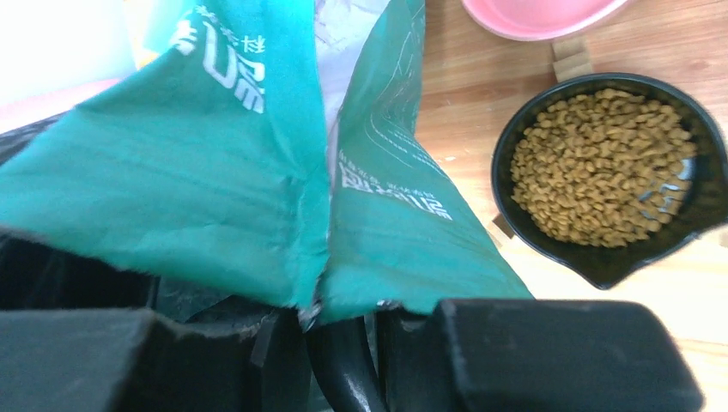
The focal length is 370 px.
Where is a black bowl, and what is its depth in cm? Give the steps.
Location: (605, 265)
Opposite edges: (562, 83), (658, 258)
Apparent size = sqrt((658 - 562)^2 + (258 - 83)^2) = 200 px
Actual size: about 12.3 cm
Depth = focal length * actual size / apparent size = 370 * 12.3 / 200 = 22.8 cm
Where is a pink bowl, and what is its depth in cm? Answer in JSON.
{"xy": [526, 21], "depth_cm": 25.5}
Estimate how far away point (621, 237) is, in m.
0.25
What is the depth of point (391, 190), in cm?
10.6
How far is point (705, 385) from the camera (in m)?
0.27
